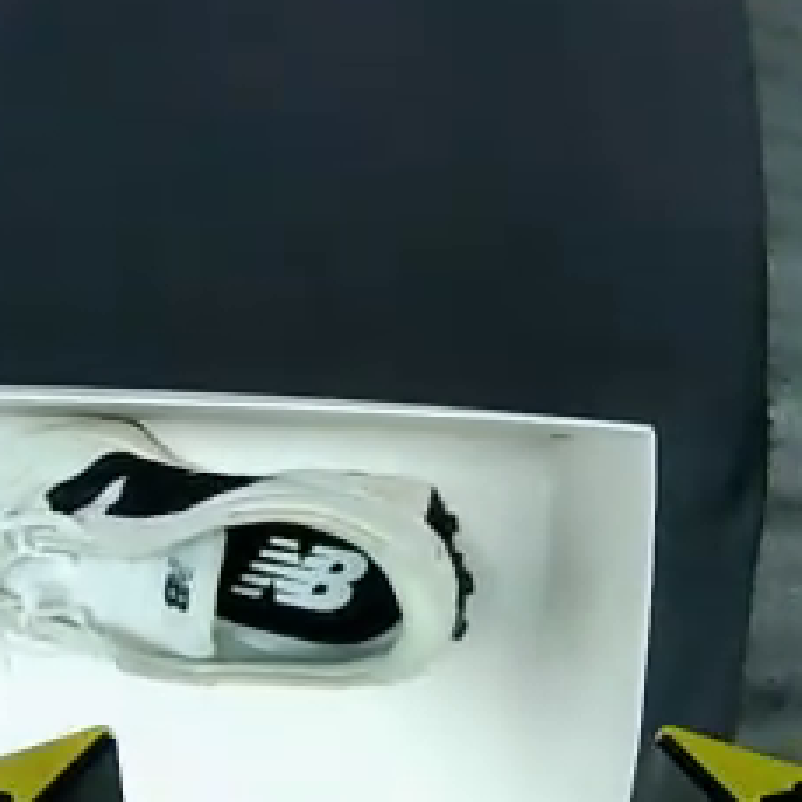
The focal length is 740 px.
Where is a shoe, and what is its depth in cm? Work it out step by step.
Pixel: (64, 534)
Opposite edges: (157, 674), (199, 472)
Apparent size = √((199 − 157)² + (674 − 472)²) = 206 px
Real size ≈ 8.7 cm
Distance from the camera = focal length × real size / apparent size = 740 × 8.7 / 206 = 31.3 cm
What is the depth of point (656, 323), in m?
0.36
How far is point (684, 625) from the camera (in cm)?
36.4
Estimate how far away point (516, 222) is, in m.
0.36
